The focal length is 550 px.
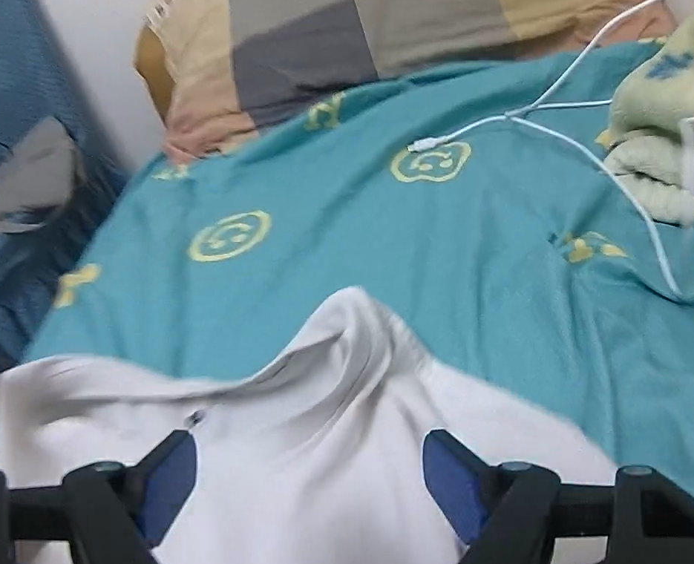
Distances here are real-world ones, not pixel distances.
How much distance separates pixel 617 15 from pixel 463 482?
2.176 ft

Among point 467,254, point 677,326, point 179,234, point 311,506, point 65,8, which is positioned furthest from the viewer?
point 65,8

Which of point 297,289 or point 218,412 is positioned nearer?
point 218,412

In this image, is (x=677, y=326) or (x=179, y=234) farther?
(x=179, y=234)

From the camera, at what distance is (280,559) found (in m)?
0.202

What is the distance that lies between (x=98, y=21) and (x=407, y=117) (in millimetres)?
732

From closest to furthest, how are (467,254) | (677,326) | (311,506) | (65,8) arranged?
1. (311,506)
2. (677,326)
3. (467,254)
4. (65,8)

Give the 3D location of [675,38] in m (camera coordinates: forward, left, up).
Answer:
(0.390, -0.292, 0.217)

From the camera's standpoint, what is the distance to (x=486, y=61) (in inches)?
22.85

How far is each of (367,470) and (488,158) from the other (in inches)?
12.00

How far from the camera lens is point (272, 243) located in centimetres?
44.3

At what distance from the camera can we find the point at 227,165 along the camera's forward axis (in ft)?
1.902

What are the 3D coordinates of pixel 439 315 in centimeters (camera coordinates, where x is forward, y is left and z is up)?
(32.4, -5.5, -2.0)

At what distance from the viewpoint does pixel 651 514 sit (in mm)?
76

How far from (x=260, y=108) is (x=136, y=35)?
0.485 meters

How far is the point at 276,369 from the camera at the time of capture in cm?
28.5

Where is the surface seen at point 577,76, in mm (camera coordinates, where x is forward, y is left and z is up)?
(510, -240, 214)

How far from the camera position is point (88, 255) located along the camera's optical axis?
1.866ft

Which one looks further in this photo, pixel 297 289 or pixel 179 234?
pixel 179 234

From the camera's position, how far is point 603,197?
1.206 feet

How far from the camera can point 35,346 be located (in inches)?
17.98

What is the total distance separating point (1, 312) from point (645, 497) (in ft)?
3.060

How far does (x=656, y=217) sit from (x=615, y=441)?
21.3cm
